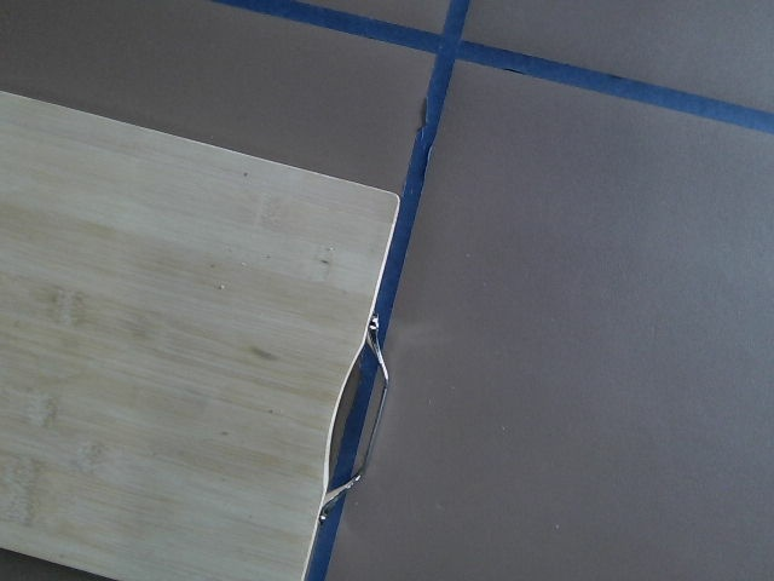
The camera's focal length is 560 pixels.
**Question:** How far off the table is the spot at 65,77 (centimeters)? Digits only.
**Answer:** 0.0

